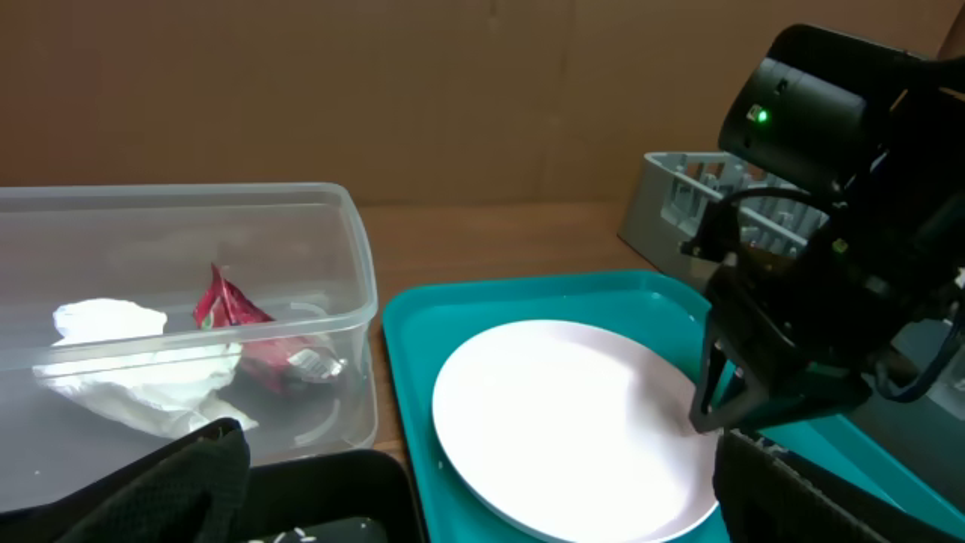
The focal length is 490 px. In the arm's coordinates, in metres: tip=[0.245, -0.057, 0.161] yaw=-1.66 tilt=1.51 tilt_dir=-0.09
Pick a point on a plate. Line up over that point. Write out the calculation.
Plate: pixel (575, 408)
Spot straight below the gripper: below the picture
Offset right in the picture: about 0.082 m
Offset up in the picture: about 0.182 m
Picture right, in the arm's axes = (cos(yaw), sin(yaw)) = (cos(-1.66), sin(-1.66)) = (-0.089, -0.996)
Picture up, in the arm's axes = (-sin(yaw), cos(yaw)) = (0.996, -0.089)
Move = offset right * picture right + offset up * picture up = 0.082 * (-0.089, -0.996) + 0.182 * (0.996, -0.089) = (0.174, -0.098) m
Target = tip + move = (0.245, -0.057) + (0.174, -0.098) = (0.419, -0.155) m
Distance to move = sqrt(0.174^2 + (-0.098)^2) = 0.200 m
Lined up before the move (within 0.02 m)? 0.200 >= 0.02, so no
